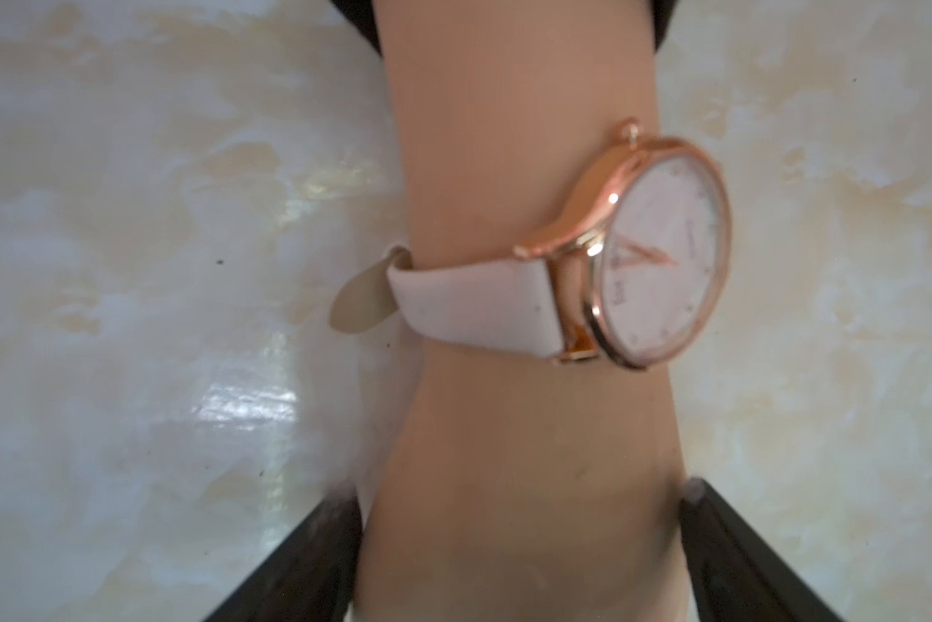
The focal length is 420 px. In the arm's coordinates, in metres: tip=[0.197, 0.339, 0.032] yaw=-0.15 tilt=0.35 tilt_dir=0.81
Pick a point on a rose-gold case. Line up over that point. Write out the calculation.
Rose-gold case: at (582, 215)
Spot straight below the gripper: (497, 455)
Error right in the image: about 0.005 m
Error up in the image: about 0.063 m
Image right, in the arm's axes = (cos(yaw), sin(yaw)) = (cos(-0.15), sin(-0.15)) = (0.989, -0.149)
Image up, in the arm's axes = (-sin(yaw), cos(yaw)) = (0.149, 0.989)
Move = error right * image right + error up * image up = 0.005 * (0.989, -0.149) + 0.063 * (0.149, 0.989) = (0.014, 0.062) m
Goal = tip + move = (0.197, 0.339) + (0.014, 0.062) = (0.211, 0.401) m
Length of the move = sqrt(0.014^2 + 0.062^2) = 0.064 m
Already lined up (within 0.02 m)? 0.064 >= 0.02, so no
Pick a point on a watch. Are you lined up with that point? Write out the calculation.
Watch: at (607, 286)
Spot straight below the gripper: (497, 455)
Error right in the image: about 0.009 m
Error up in the image: about 0.054 m
Image right, in the arm's axes = (cos(yaw), sin(yaw)) = (cos(-0.15), sin(-0.15)) = (0.989, -0.149)
Image up, in the arm's axes = (-sin(yaw), cos(yaw)) = (0.149, 0.989)
Move = error right * image right + error up * image up = 0.009 * (0.989, -0.149) + 0.054 * (0.149, 0.989) = (0.017, 0.052) m
Goal = tip + move = (0.197, 0.339) + (0.017, 0.052) = (0.214, 0.391) m
Length of the move = sqrt(0.017^2 + 0.052^2) = 0.055 m
Lined up (within 0.02 m)? 0.055 >= 0.02, so no
